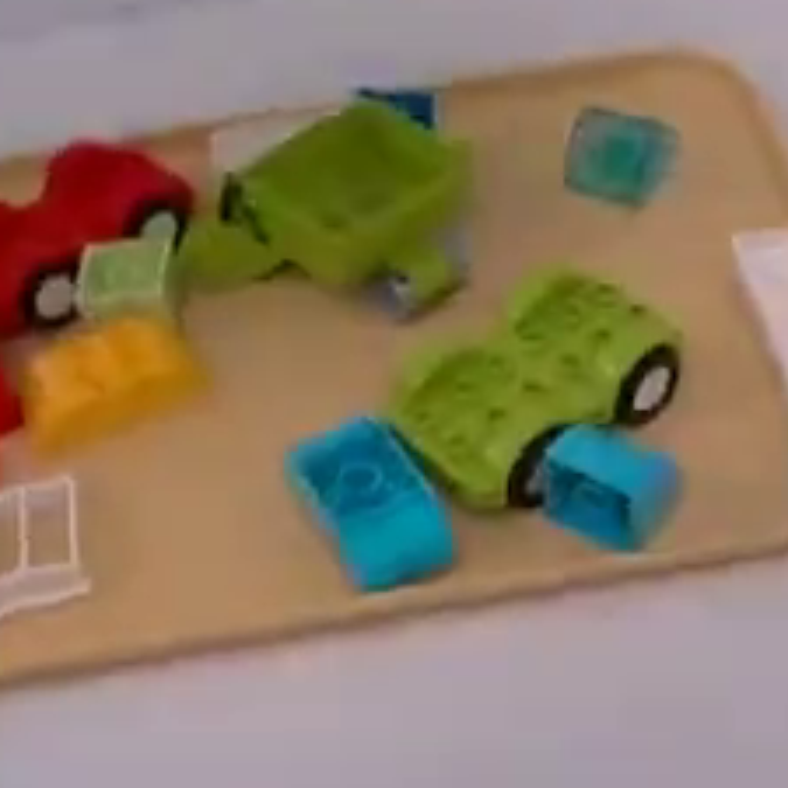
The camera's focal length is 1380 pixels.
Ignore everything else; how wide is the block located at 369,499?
35 mm
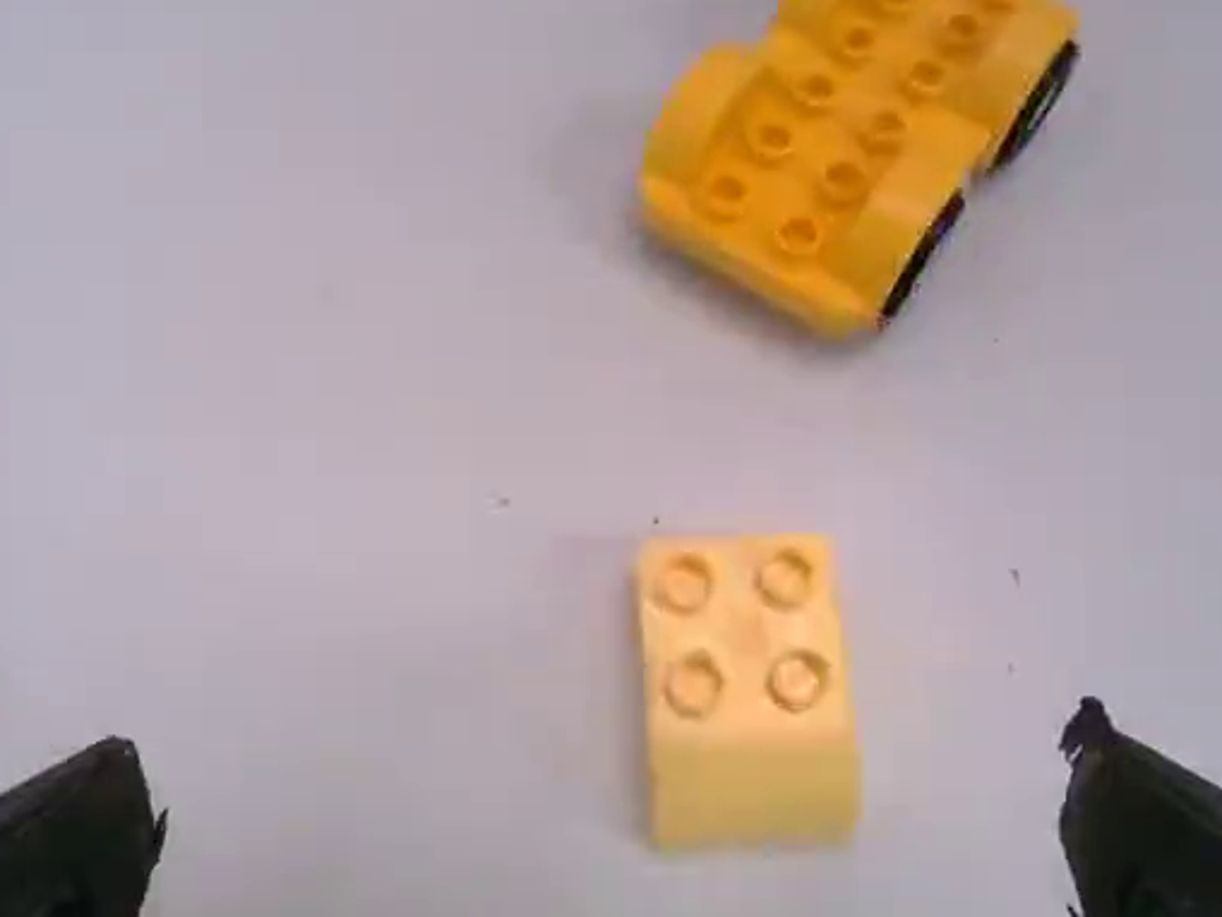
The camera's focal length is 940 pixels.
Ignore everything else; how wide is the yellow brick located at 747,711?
31 mm
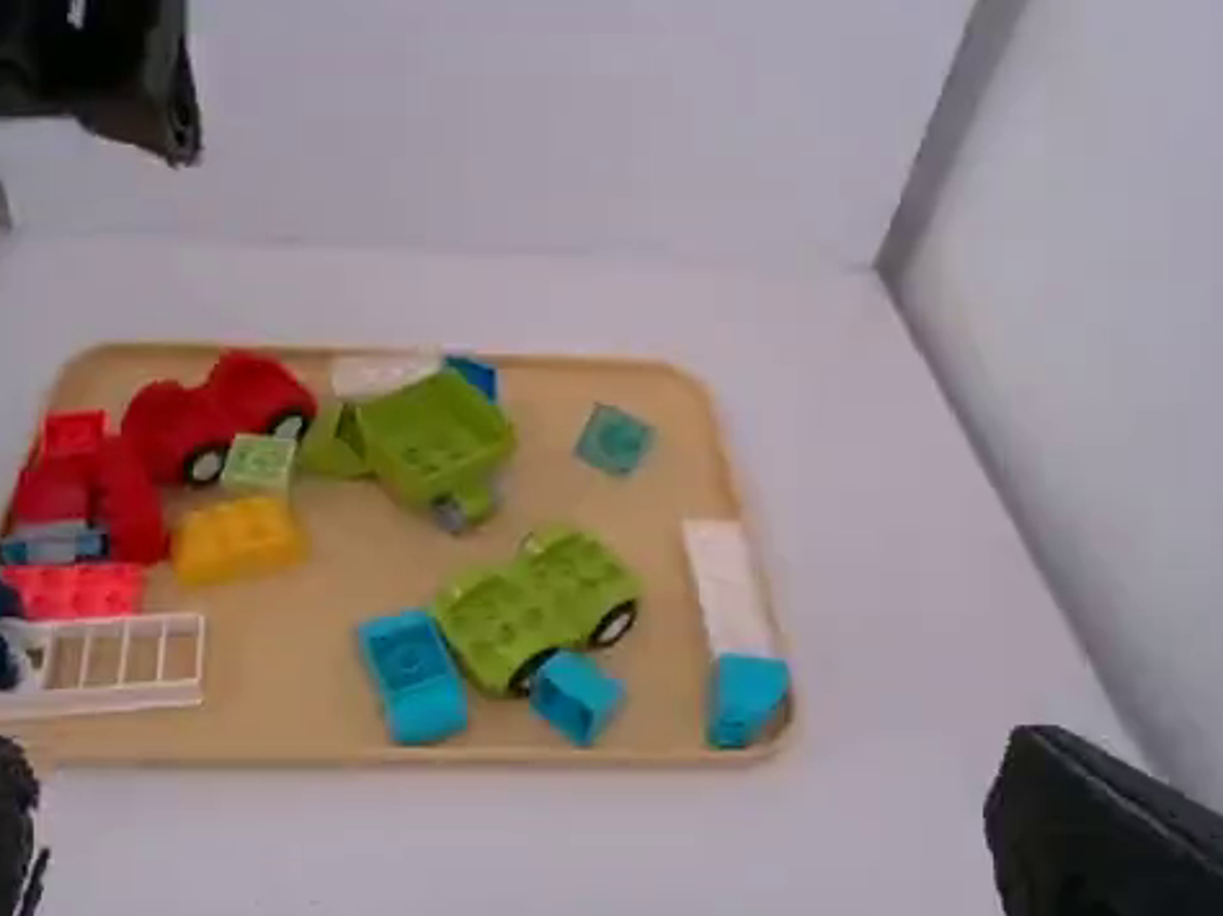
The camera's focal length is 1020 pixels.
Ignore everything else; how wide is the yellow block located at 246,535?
37 mm
